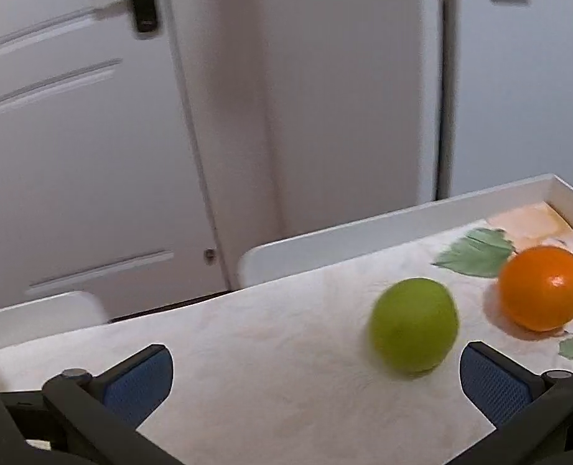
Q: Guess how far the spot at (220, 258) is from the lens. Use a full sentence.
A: Seen from the camera, the spot at (220, 258) lies at a depth of 141.5 centimetres.
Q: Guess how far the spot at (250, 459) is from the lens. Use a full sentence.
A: Seen from the camera, the spot at (250, 459) lies at a depth of 23.0 centimetres.
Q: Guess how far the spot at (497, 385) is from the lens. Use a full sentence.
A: Seen from the camera, the spot at (497, 385) lies at a depth of 10.7 centimetres.
